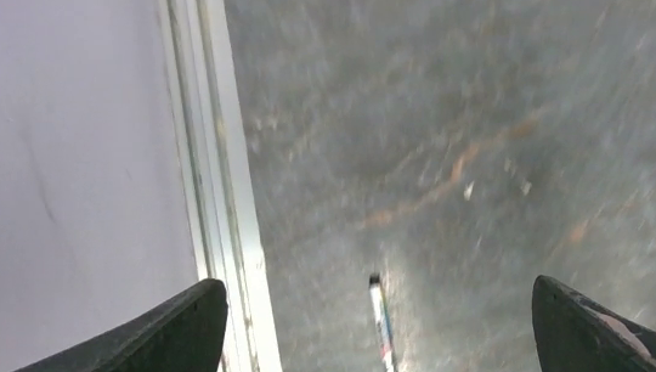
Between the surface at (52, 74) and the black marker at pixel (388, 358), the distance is 0.321 m.
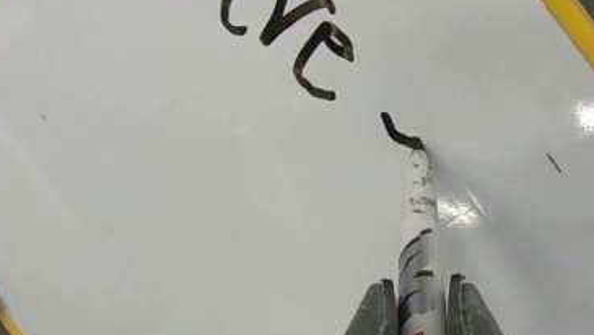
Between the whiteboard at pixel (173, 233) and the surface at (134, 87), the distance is 0.051 m.
